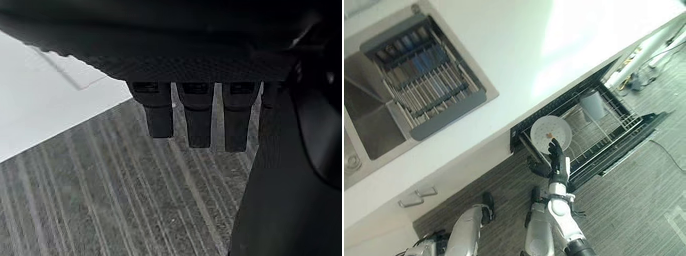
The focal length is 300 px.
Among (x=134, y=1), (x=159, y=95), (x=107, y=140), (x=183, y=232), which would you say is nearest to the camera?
(x=134, y=1)

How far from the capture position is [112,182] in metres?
0.585

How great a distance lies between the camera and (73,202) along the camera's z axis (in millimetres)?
593

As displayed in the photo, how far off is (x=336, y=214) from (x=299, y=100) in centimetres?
2.4

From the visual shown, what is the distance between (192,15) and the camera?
0.180 feet

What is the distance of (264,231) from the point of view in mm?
70

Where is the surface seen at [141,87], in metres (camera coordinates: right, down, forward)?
(-0.010, -0.015, 0.114)

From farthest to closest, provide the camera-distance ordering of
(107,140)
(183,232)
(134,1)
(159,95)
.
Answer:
(107,140) > (183,232) > (159,95) > (134,1)

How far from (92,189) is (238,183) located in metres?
0.267

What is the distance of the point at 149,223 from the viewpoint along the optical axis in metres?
0.548

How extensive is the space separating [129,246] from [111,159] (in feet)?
0.522

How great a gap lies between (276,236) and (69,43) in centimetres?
6.0

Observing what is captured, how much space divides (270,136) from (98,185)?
0.553m

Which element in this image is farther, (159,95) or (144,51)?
(159,95)

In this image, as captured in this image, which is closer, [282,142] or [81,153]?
[282,142]

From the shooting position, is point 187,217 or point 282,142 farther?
point 187,217

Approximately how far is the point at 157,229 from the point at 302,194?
51.2 cm

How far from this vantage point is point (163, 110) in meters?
0.129

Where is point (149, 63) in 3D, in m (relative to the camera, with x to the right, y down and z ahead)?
(-0.005, -0.016, 0.079)

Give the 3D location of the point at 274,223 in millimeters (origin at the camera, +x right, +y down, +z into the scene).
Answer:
(23, 22, 66)

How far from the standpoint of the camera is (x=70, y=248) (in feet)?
1.864

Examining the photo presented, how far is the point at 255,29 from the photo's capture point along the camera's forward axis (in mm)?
56

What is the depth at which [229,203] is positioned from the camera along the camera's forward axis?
519mm
